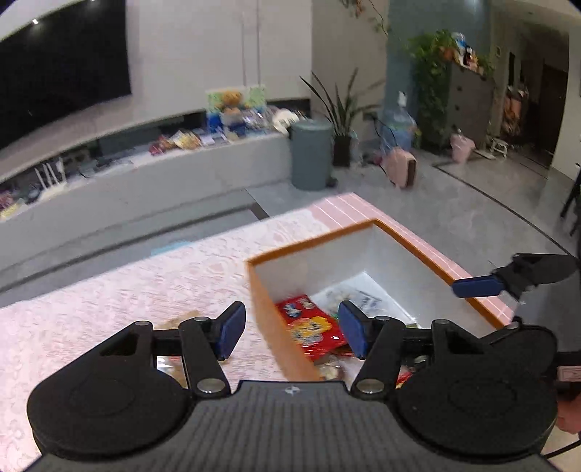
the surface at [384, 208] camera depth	143.4 centimeters.
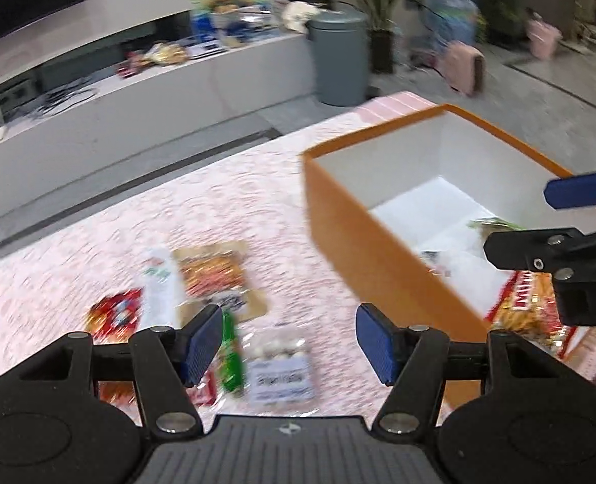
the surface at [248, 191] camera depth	50.6 centimeters.
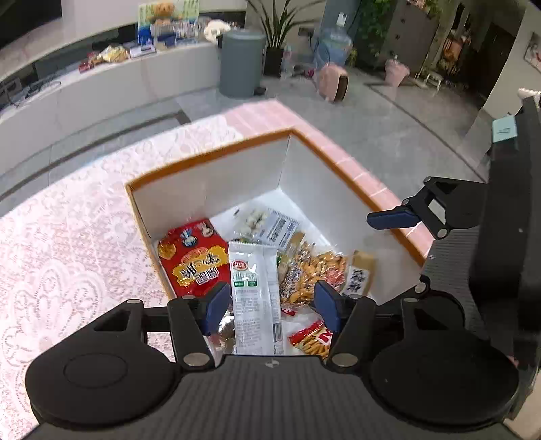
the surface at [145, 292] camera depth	25.2 centimeters.
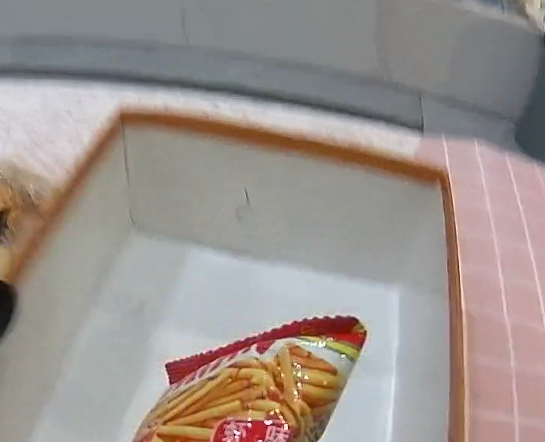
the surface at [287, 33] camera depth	151.4 centimeters.
